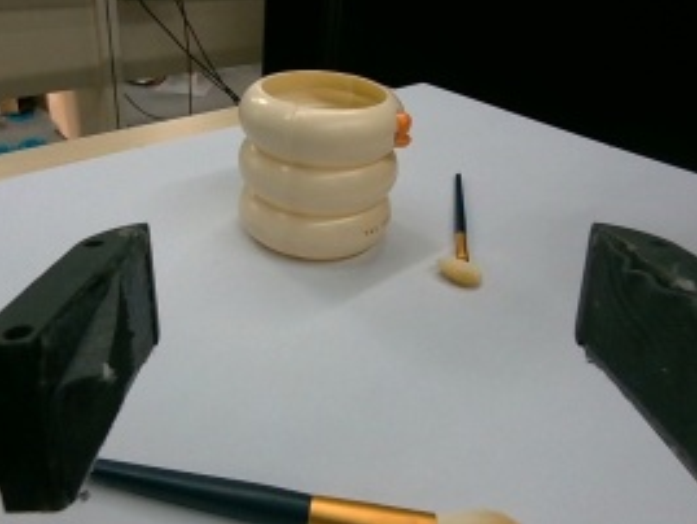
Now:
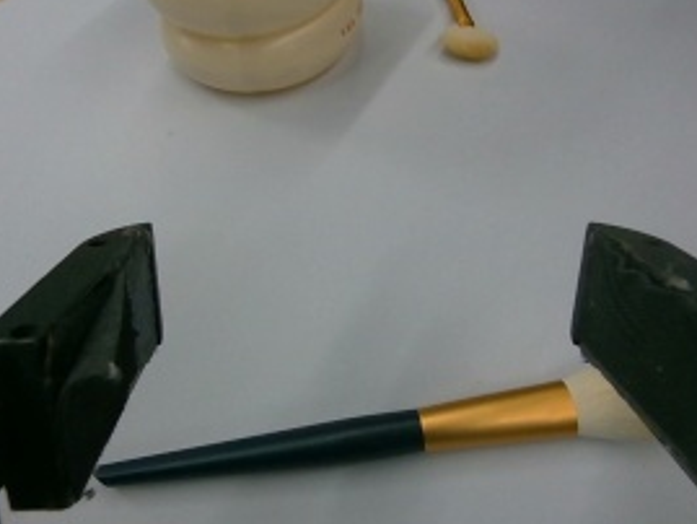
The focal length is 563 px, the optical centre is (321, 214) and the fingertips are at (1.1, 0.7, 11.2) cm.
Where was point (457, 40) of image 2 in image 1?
[450, 266]
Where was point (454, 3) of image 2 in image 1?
[459, 244]
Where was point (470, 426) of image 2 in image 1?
[349, 521]
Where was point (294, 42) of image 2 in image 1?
[328, 227]
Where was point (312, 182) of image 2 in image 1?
[305, 327]
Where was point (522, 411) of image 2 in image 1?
[394, 523]
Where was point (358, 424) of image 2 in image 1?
[271, 490]
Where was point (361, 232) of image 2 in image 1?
[327, 370]
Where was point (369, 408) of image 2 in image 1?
[286, 480]
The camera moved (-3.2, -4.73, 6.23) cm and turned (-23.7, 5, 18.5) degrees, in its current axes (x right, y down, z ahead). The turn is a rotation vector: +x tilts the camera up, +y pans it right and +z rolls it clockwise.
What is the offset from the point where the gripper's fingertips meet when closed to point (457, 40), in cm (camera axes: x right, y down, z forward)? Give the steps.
Same point in image 1: (450, 266)
Lens distortion: small
Without the rotation = (450, 266) rotated by (23.7, -5, -18.5) degrees = (377, -7)
Disparity in x = 377 - 457 = -80 px
Pixels from centre = 377 - 321 = 56 px
Depth = (focal length * move right - pixels from centre * move ahead) / disparity = (563 * (-3.2) - 56 * 6.23) / (-80) = (-1801.6 - 348.88) / (-80) = -2150.48 / (-80) = 26.9 cm
Right of the camera = (x - centre x) * depth / focal length = (457 - 321) * 26.9 / 563 = 6.5 cm
Down from the camera = (y - centre y) * depth / focal length = (40 - 214) * 26.9 / 563 = -8.3 cm
From the fingertips = (right, down, depth) - fingertips = (6.5, -8.3, 26.9) - (1.1, 0.7, 11.2) = (5.4, -9.0, 15.7) cm
If I closed now, would that point be between the fingertips? no
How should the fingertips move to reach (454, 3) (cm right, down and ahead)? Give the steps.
Same point in image 1: (459, 244)
Lens distortion: small
Without the rotation = (459, 244) rotated by (23.7, -5, -18.5) degrees = (380, -34)
Disparity in x = 380 - 454 = -74 px
Pixels from centre = 380 - 321 = 59 px
Depth = (focal length * move right - pixels from centre * move ahead) / disparity = (563 * (-3.2) - 59 * 6.23) / (-74) = (-1801.6 - 367.57) / (-74) = -2169.17 / (-74) = 29.3 cm
Right of the camera = (x - centre x) * depth / focal length = (454 - 321) * 29.3 / 563 = 6.9 cm
Down from the camera = (y - centre y) * depth / focal length = (3 - 214) * 29.3 / 563 = -11.0 cm
From the fingertips = (right, down, depth) - fingertips = (6.9, -11.0, 29.3) - (1.1, 0.7, 11.2) = (5.8, -11.7, 18.1) cm
If I closed now, would that point be between the fingertips? no
